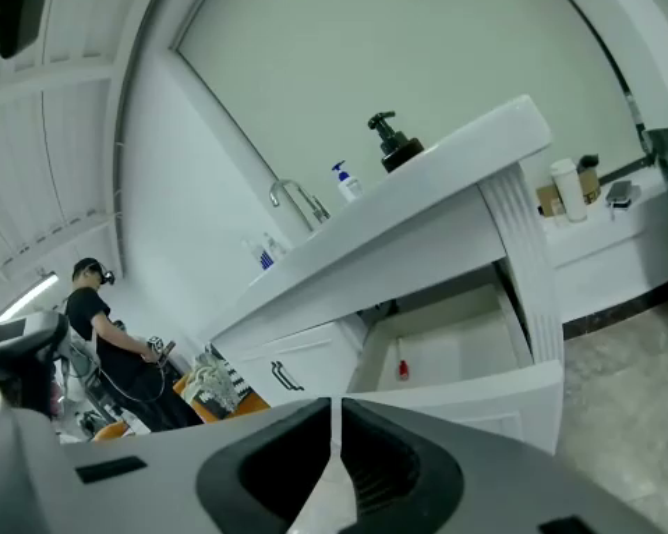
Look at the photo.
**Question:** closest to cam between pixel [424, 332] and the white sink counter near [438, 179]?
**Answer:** The white sink counter near [438, 179].

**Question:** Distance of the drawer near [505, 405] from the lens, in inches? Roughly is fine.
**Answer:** About 4 in from the camera.

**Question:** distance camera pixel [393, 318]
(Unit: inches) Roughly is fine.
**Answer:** Around 15 in.

